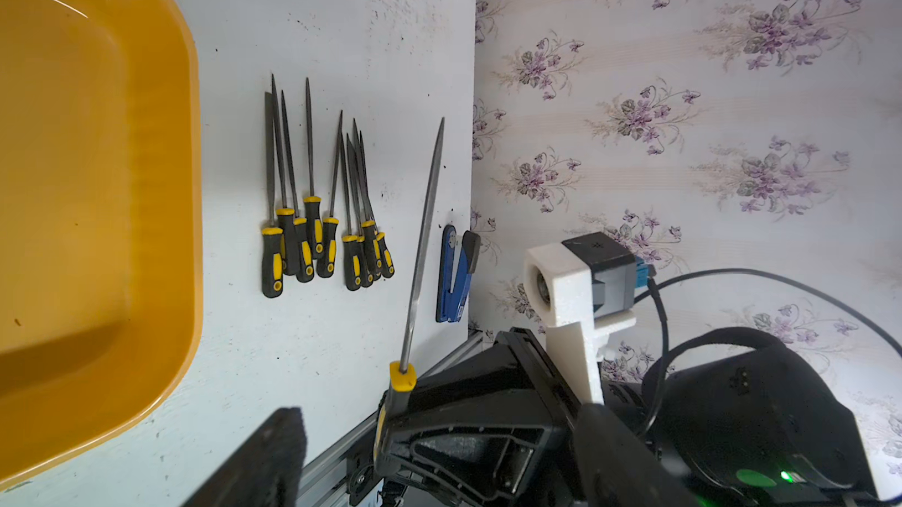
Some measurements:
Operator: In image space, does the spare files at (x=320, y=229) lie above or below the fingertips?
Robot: In the frame, the spare files at (x=320, y=229) is above the fingertips.
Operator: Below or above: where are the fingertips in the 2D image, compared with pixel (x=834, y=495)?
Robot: In the 2D image, the fingertips are above pixel (x=834, y=495).
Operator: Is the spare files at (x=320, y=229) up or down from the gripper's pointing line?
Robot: It's down in the gripper's frame.
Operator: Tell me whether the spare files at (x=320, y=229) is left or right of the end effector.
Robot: From what I can see, left.
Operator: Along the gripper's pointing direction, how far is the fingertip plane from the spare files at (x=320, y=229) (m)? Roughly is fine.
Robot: Approximately 0.28 m.
